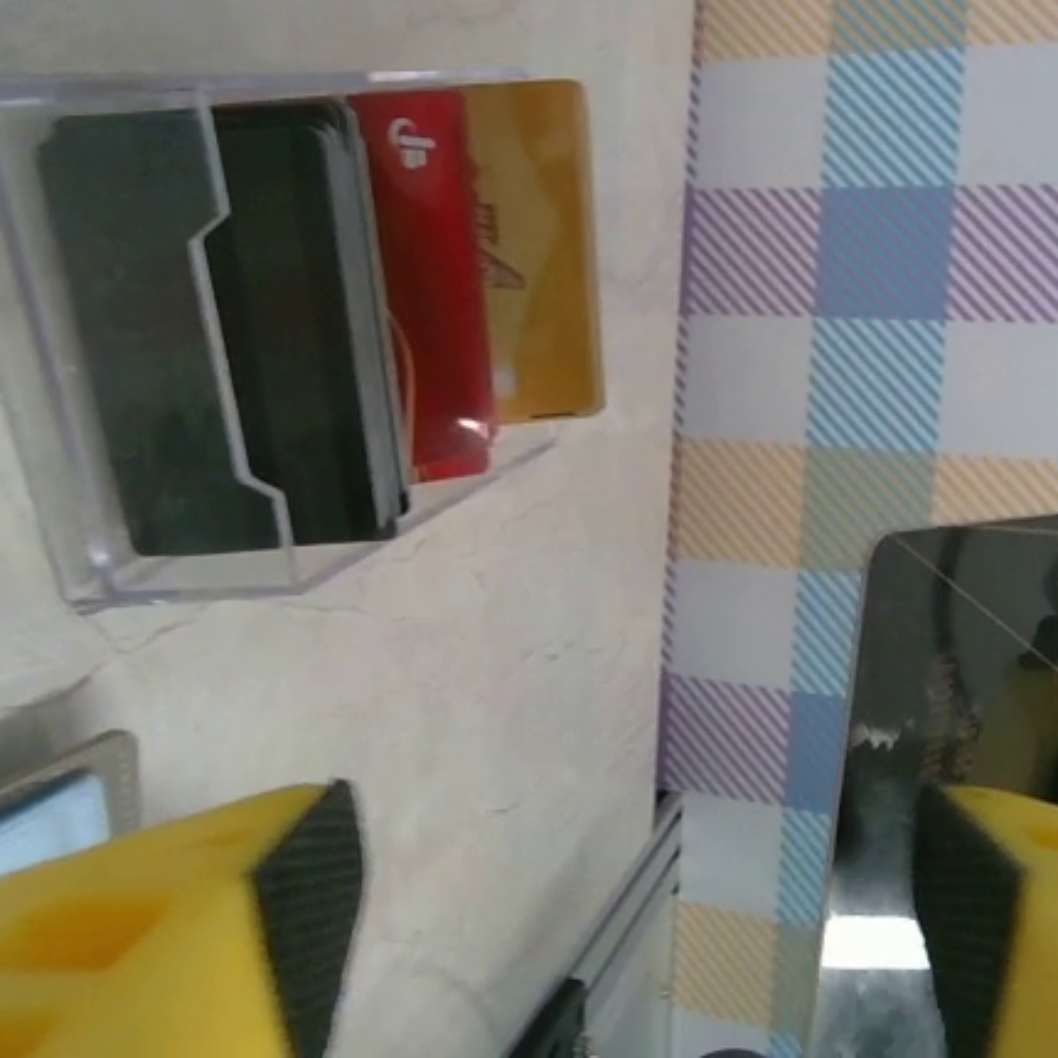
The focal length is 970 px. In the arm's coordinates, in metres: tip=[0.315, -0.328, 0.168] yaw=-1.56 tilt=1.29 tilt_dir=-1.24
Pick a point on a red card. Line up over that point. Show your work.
Red card: pixel (414, 129)
Going straight down, the gripper lands: left of the picture
Error right in the picture ≈ 0.112 m
Error up in the picture ≈ 0.092 m
Picture right, in the arm's axes = (cos(yaw), sin(yaw)) = (cos(-1.56), sin(-1.56)) = (0.011, -1.000)
Picture up, in the arm's axes = (-sin(yaw), cos(yaw)) = (1.000, 0.011)
Move = error right × picture right + error up × picture up = 0.112 × (0.011, -1.000) + 0.092 × (1.000, 0.011) = (0.093, -0.111) m
Goal = tip + move = (0.315, -0.328) + (0.093, -0.111) = (0.408, -0.439) m
Length of the move = √(0.093² + (-0.111)²) = 0.145 m
Lined up before moving (within 0.02 m)? 0.145 ≥ 0.02, so no
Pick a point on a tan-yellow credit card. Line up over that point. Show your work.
Tan-yellow credit card: pixel (525, 124)
Going straight down, the gripper lands: left of the picture
Error right in the picture ≈ 0.137 m
Error up in the picture ≈ 0.097 m
Picture right, in the arm's axes = (cos(yaw), sin(yaw)) = (cos(-1.56), sin(-1.56)) = (0.011, -1.000)
Picture up, in the arm's axes = (-sin(yaw), cos(yaw)) = (1.000, 0.011)
Move = error right × picture right + error up × picture up = 0.137 × (0.011, -1.000) + 0.097 × (1.000, 0.011) = (0.099, -0.136) m
Goal = tip + move = (0.315, -0.328) + (0.099, -0.136) = (0.414, -0.464) m
Length of the move = √(0.099² + (-0.136)²) = 0.168 m
Lined up before moving (within 0.02 m)? 0.168 ≥ 0.02, so no
